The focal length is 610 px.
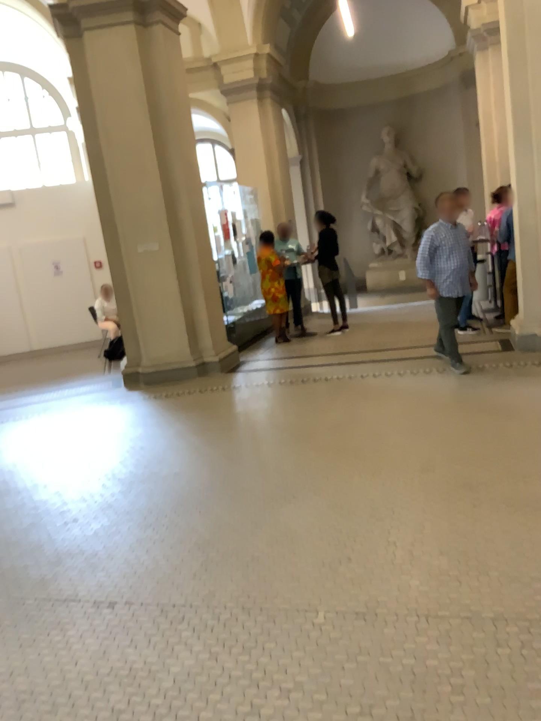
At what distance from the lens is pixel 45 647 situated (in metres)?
2.45

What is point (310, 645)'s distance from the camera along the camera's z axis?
222 cm

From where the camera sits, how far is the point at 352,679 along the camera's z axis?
2.03m

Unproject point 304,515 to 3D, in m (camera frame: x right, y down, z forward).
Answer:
(0.18, 0.85, 3.28)

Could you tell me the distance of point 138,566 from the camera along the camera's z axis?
9.80 ft

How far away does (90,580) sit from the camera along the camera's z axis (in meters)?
2.92

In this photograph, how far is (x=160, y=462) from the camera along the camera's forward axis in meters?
4.43

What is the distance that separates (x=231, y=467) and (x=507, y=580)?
2101 millimetres

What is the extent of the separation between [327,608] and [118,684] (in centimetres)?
83

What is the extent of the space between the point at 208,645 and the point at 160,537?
102 centimetres

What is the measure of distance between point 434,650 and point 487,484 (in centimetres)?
141

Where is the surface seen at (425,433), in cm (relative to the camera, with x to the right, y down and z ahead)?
(108, 53, 426)

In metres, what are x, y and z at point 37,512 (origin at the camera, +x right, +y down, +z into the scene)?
(-1.48, 0.97, 3.81)

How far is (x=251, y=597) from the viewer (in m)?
2.58

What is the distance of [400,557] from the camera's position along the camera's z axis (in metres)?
2.72

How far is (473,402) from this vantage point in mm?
4762
